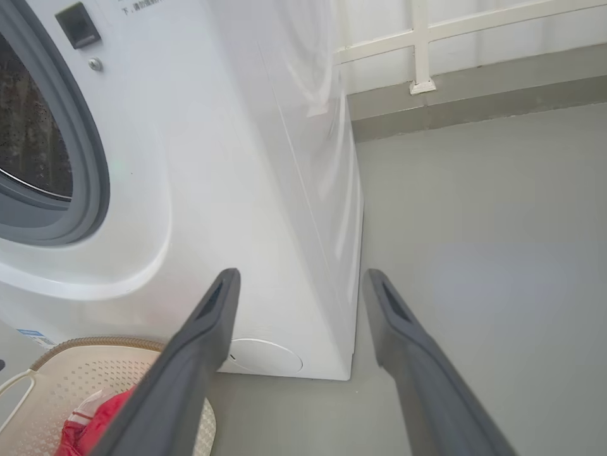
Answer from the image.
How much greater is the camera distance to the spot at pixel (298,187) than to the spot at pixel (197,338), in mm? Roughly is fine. By about 182 millimetres.
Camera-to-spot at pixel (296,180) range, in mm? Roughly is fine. Its depth is about 254 millimetres.
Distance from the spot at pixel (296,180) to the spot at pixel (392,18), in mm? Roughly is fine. Around 794 millimetres.
